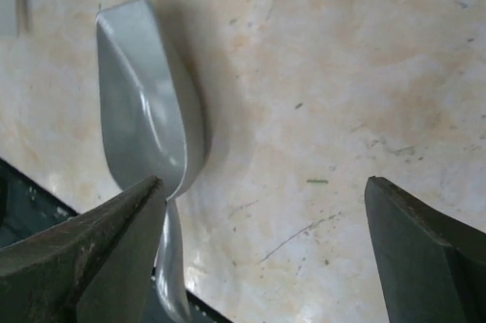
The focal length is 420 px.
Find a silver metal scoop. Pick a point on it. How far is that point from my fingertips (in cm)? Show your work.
Where the fingertips would meet: at (267, 183), depth ≈ 14.9 cm
Silver metal scoop: at (149, 99), depth ≈ 30.0 cm
Forward = object depth − fingertip depth = 30.0 − 14.9 = 15.1 cm
Right of the fingertips ≈ -8.9 cm
Down from the fingertips ≈ -4.0 cm
Total distance = √(forward² + right² + down²) = √(15.1² + (-8.9)² + (-4.0)²) = 18.0 cm
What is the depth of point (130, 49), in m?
0.29
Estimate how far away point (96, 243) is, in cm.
9.1
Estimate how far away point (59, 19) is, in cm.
35.8
